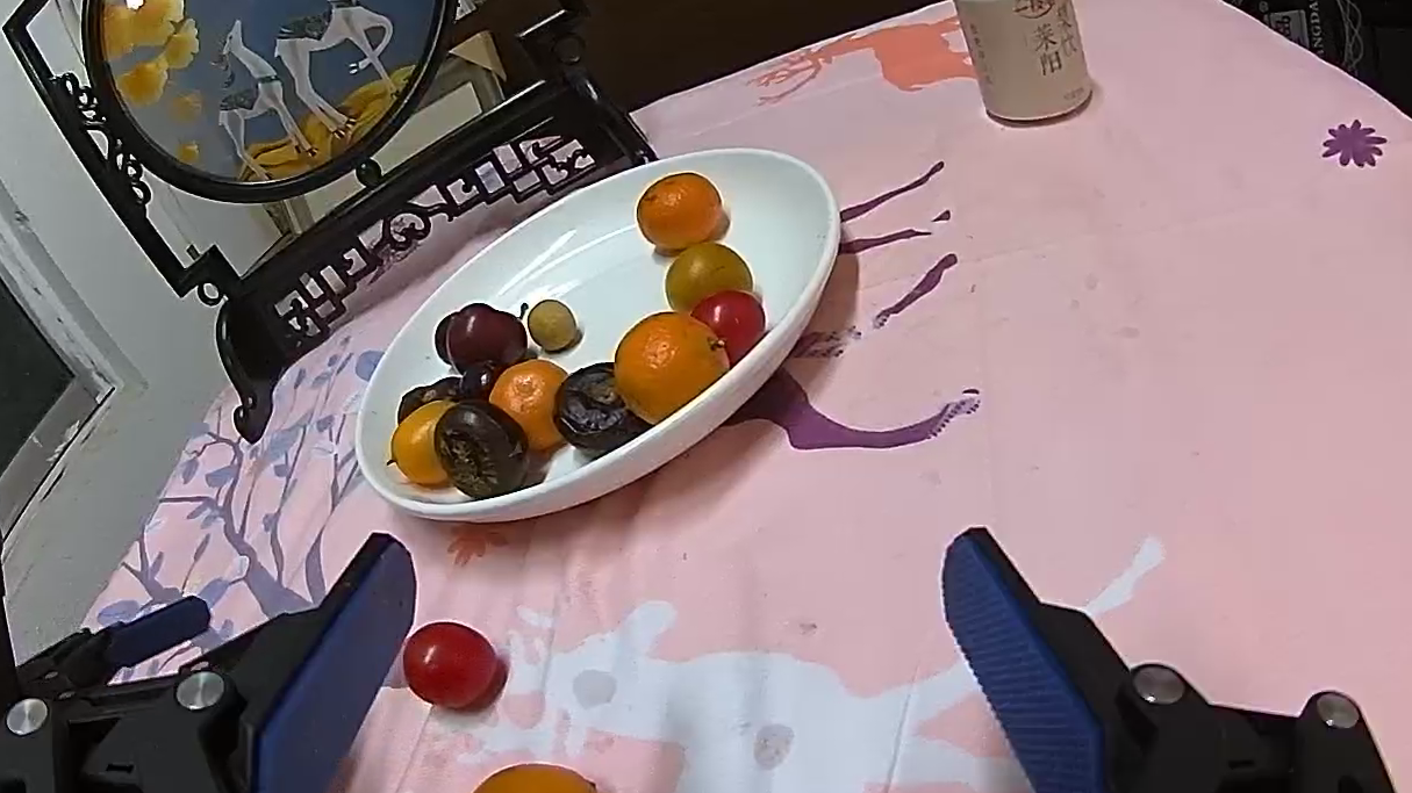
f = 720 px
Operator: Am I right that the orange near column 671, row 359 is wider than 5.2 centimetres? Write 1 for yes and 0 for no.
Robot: 0
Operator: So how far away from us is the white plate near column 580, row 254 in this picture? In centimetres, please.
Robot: It's about 42.2 centimetres away.
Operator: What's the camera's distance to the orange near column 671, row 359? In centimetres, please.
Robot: Its depth is about 24.2 centimetres.
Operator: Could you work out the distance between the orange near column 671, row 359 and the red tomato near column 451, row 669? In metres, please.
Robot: It's about 0.129 metres.
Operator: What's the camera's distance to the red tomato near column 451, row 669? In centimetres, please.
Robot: The red tomato near column 451, row 669 sits about 20.9 centimetres away.
